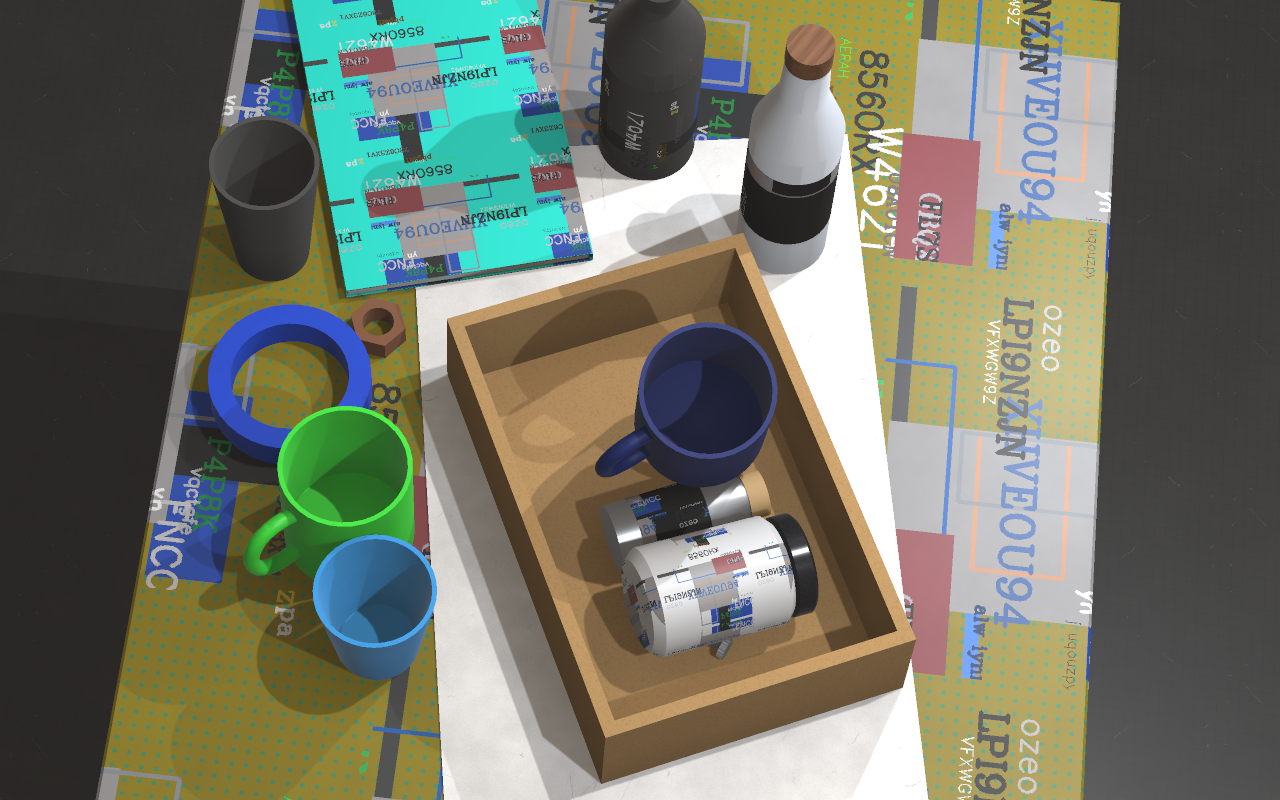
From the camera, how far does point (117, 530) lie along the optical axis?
2.960 meters

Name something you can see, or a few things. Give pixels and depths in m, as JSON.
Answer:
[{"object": "mug", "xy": [699, 407], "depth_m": 2.244}]

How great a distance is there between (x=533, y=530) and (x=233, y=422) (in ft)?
0.724

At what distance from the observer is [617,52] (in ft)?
7.482

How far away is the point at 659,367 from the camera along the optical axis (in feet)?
7.272

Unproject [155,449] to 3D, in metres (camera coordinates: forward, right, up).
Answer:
(2.996, -0.406, -0.042)

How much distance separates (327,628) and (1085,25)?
71.0cm

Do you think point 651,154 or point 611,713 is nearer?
point 611,713

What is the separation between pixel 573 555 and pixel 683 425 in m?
0.109

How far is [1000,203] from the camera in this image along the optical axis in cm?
239.9

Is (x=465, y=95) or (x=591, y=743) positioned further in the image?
(x=465, y=95)

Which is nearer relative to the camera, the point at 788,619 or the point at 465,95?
the point at 788,619

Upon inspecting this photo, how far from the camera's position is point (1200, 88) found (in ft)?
10.525

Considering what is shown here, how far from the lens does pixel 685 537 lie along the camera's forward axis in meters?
2.194

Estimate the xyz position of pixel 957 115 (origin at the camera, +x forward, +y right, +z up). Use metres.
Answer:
(2.430, 0.216, 0.194)

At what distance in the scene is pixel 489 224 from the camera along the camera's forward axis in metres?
2.361

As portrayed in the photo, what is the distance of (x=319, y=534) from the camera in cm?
218.3

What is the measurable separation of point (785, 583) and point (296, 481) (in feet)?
1.043
